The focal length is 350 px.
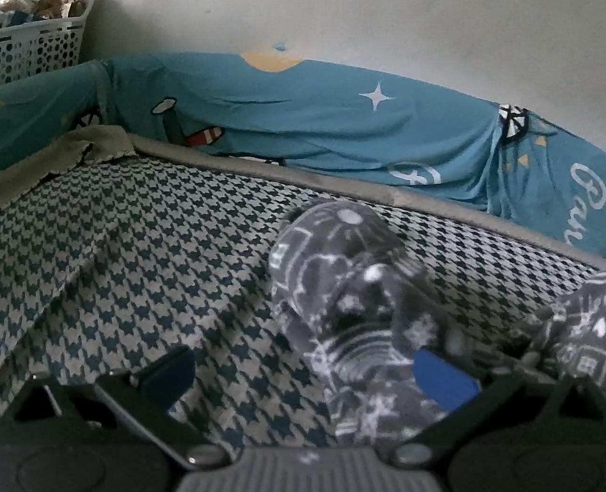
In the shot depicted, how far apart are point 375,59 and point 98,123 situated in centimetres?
50.7

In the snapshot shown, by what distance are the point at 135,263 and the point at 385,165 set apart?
0.356m

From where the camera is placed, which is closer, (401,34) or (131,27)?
(401,34)

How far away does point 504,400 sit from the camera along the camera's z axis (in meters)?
0.071

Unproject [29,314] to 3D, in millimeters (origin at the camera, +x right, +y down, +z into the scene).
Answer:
(-240, 55, 235)

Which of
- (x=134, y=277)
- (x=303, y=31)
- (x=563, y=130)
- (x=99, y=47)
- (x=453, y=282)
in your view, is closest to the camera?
(x=134, y=277)

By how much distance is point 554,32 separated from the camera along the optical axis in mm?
391

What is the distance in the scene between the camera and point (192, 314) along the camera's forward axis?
0.277 metres

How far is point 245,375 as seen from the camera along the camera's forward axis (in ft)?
0.765

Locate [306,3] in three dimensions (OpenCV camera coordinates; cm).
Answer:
(0.3, -41.5, 49.7)

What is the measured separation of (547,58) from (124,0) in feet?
2.709

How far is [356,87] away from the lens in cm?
48.0

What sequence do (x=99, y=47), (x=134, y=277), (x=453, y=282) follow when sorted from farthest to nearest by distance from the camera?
(x=99, y=47)
(x=453, y=282)
(x=134, y=277)

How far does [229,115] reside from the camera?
0.530 m

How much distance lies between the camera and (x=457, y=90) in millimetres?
502

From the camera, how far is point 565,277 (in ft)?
1.219

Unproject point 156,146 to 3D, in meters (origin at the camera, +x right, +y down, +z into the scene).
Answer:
(-0.247, -0.171, 0.544)

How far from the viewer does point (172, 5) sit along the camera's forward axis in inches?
21.29

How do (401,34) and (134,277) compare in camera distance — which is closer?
(134,277)

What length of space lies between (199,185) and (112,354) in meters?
0.284

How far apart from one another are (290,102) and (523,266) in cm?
40.0

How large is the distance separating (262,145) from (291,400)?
0.407 metres

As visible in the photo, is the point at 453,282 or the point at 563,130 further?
the point at 563,130
